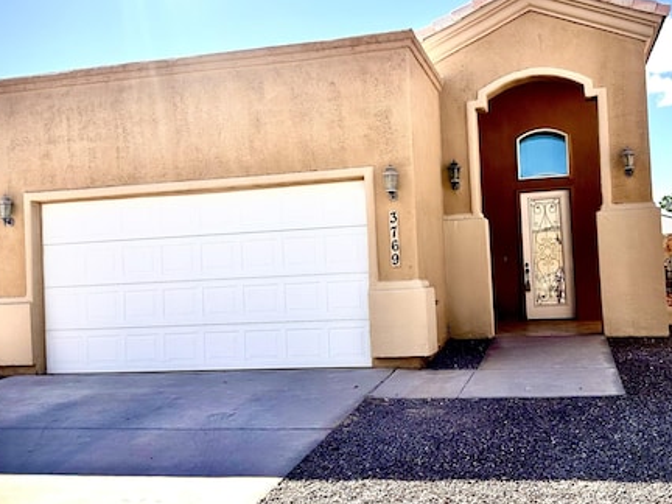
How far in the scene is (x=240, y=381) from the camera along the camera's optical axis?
8.64 meters

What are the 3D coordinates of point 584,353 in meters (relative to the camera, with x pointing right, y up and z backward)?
(3.31, -1.36, -9.15)

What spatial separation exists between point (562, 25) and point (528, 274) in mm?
4773

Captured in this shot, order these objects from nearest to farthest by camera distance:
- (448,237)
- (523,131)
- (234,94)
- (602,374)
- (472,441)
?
(472,441) < (602,374) < (234,94) < (448,237) < (523,131)

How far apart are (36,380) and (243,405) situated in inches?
152

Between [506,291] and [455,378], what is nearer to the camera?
[455,378]

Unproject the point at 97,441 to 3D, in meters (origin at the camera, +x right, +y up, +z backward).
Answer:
(-2.09, -1.66, -6.29)

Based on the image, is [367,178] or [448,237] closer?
[367,178]

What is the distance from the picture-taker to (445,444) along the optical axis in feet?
17.8

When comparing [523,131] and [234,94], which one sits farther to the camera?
[523,131]

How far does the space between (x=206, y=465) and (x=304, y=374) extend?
3.61m

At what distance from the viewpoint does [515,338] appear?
11.1 metres

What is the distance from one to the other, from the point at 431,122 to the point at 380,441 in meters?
6.20

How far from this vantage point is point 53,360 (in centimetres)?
1020

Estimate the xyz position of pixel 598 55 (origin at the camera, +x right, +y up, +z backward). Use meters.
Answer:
(4.11, 3.09, -10.69)

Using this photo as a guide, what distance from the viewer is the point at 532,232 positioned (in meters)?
13.3

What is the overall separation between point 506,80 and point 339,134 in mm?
3531

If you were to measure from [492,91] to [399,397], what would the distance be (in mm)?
6060

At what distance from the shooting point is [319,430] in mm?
6115

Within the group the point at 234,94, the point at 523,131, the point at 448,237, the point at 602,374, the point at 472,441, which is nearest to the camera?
the point at 472,441

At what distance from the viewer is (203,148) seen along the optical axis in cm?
955

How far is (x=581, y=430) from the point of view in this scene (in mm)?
5524

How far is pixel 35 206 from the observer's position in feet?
33.5
